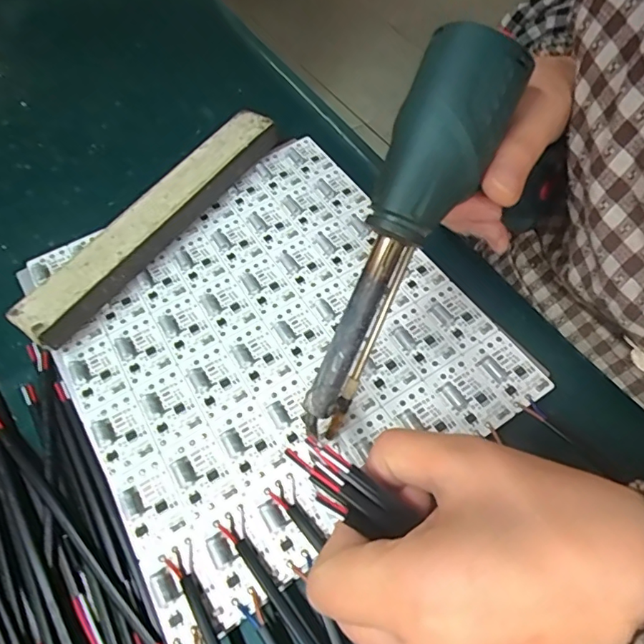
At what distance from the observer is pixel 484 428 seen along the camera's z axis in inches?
9.46

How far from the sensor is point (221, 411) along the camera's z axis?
0.26 metres

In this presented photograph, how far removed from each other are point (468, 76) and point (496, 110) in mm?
17

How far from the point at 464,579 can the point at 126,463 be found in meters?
0.17

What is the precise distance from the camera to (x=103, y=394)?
26.9cm

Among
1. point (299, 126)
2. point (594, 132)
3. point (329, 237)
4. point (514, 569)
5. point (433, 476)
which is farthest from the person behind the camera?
point (299, 126)

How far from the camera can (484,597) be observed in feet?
0.47

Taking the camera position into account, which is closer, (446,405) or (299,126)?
(446,405)

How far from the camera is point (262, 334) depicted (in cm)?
28.1

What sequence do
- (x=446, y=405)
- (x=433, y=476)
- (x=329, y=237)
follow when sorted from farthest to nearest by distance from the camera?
(x=329, y=237) → (x=446, y=405) → (x=433, y=476)

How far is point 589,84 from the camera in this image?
214 mm

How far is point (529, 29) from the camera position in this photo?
28.5cm

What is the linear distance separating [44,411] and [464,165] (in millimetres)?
243

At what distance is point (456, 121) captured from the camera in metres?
0.19

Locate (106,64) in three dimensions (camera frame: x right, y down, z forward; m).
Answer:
(-0.201, -0.242, 0.476)

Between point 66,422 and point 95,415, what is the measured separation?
0.02 metres

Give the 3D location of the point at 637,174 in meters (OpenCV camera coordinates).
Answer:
(0.131, -0.061, 0.203)

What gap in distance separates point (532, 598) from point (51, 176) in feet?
1.32

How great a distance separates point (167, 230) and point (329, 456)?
0.18m

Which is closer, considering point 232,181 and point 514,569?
point 514,569

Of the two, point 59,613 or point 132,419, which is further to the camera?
point 132,419

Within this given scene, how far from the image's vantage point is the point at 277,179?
344mm

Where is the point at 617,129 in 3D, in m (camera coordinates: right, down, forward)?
(0.122, -0.080, 0.202)
